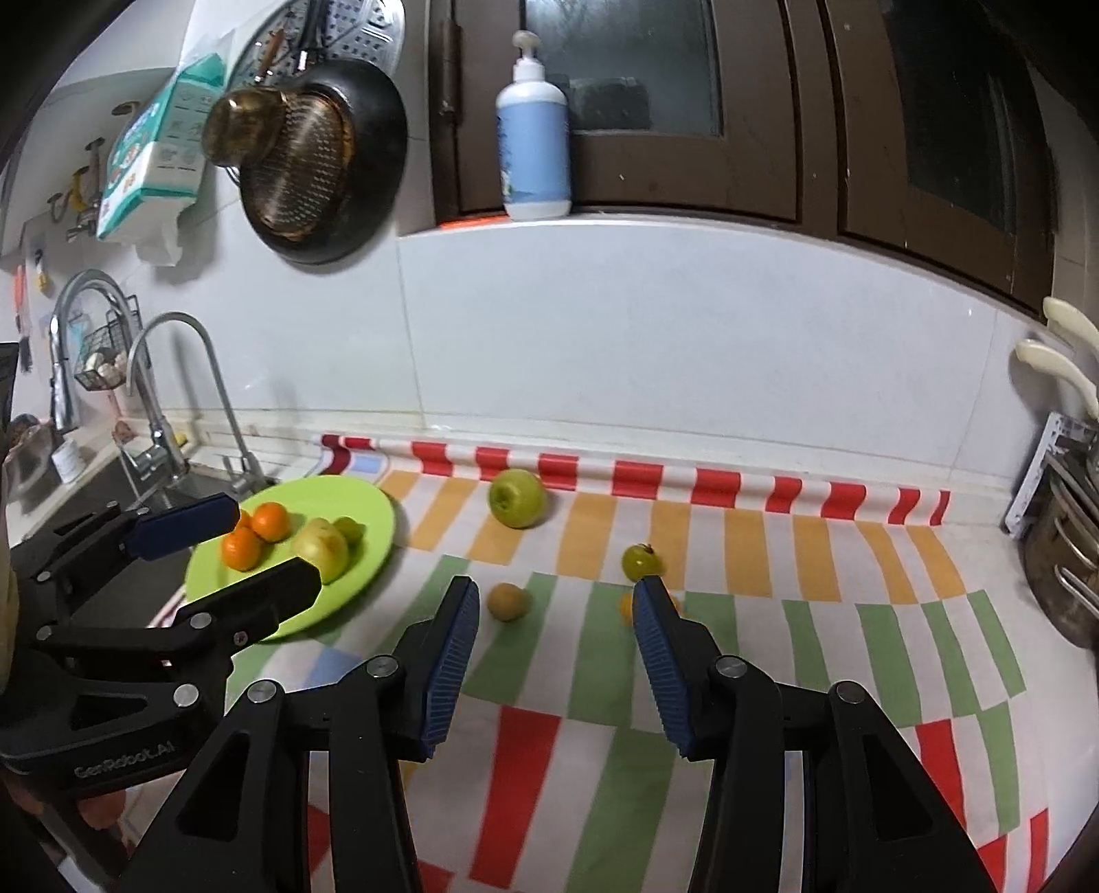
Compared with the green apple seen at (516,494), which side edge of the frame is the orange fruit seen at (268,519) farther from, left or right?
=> right
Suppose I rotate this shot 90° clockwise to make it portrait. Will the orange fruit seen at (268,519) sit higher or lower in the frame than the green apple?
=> higher
